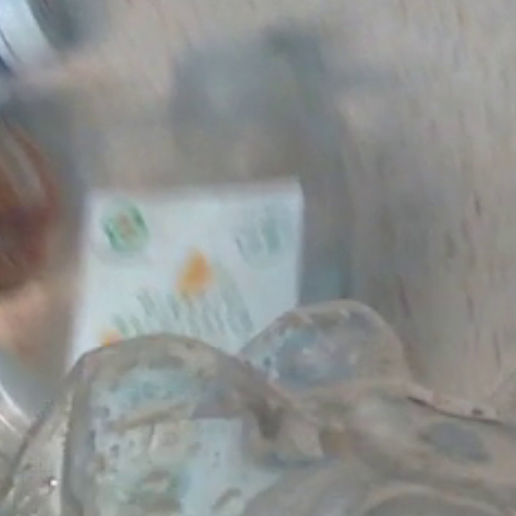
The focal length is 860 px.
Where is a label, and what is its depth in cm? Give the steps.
Pixel: (200, 262)
Edges: (84, 271), (299, 265)
Apparent size = √((299 - 84)² + (271 - 265)²) = 215 px
True size ≈ 5.9 cm
Distance = focal length × true size / apparent size = 860 × 5.9 / 215 = 23.6 cm
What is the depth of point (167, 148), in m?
0.30
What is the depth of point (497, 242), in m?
0.27
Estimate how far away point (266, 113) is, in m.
0.30
